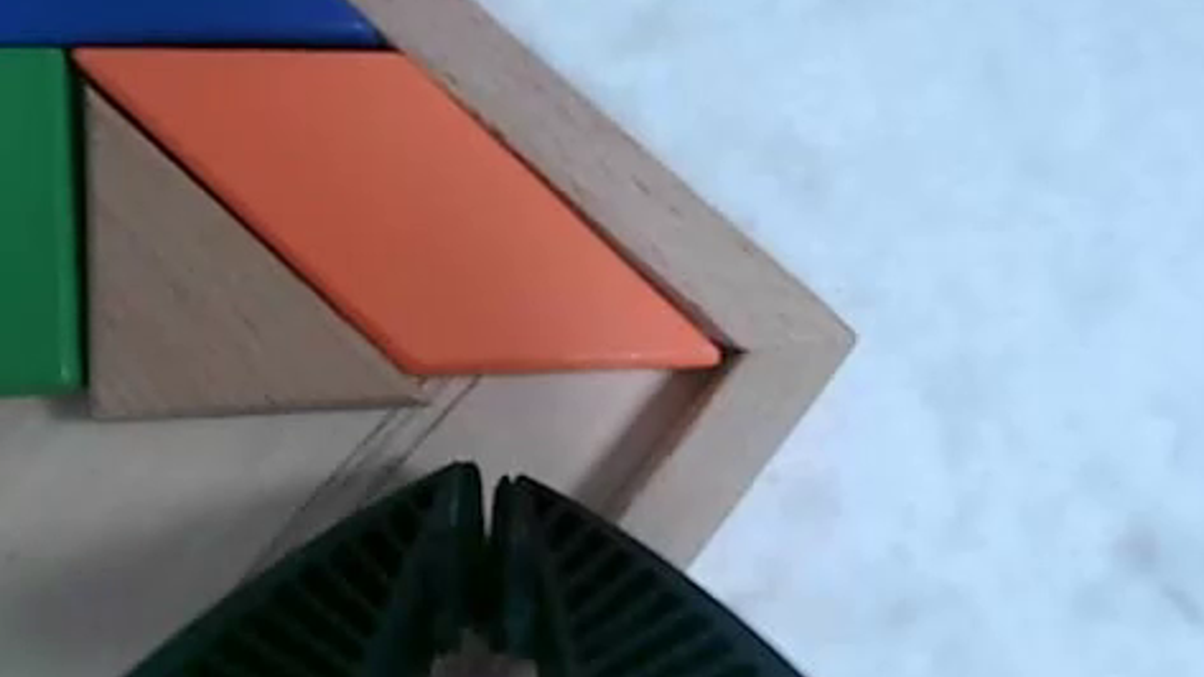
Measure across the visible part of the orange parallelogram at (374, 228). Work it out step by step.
Actual size ≈ 2.4 cm
Opposite edges: (319, 288), (474, 123)
Size in the image = √((474 − 319)² + (288 − 123)²) = 226 px
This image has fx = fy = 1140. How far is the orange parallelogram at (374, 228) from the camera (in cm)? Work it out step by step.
Distance from the camera = focal length × actual size / size in the image = 1140 × 2.4 / 226 = 12.1 cm
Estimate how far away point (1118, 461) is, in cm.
13.6
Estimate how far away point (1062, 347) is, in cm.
13.6
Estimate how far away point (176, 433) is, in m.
0.12
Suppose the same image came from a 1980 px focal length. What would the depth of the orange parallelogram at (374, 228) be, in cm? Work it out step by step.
Distance from the camera = focal length × actual size / size in the image = 1980 × 2.4 / 226 = 21.0 cm
